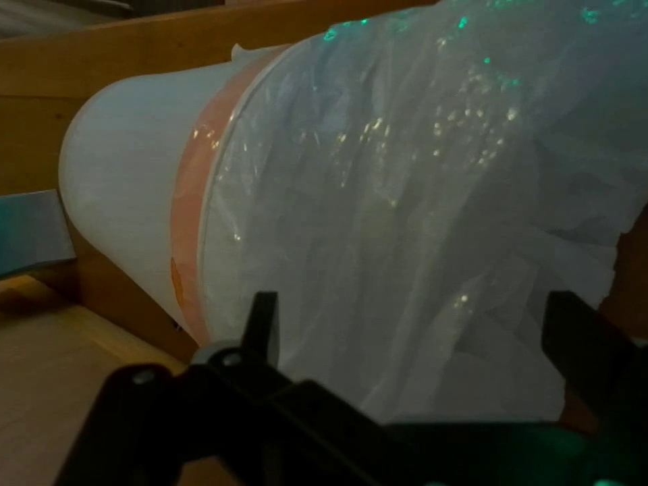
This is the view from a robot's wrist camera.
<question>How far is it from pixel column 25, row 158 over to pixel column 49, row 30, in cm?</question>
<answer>I'd say 121.1 centimeters.</answer>
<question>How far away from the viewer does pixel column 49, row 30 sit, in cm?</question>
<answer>Approximately 173.3 centimeters.</answer>
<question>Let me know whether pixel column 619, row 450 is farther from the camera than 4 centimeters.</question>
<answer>yes</answer>
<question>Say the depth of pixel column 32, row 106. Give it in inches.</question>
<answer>29.3 inches, roughly.</answer>
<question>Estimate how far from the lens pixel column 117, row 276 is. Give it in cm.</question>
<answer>About 67.1 centimeters.</answer>
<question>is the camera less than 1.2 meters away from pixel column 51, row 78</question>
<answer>yes</answer>
